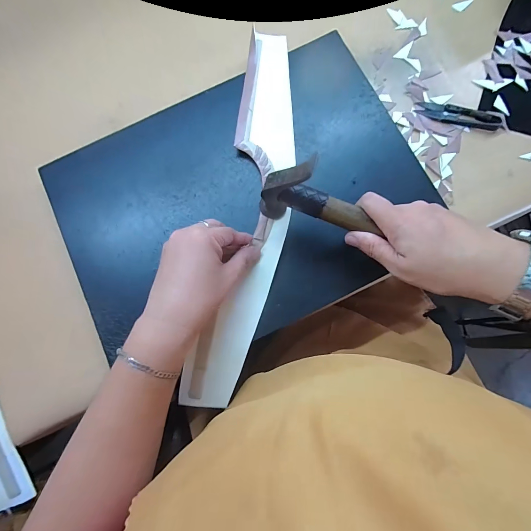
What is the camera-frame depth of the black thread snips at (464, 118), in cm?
36.2
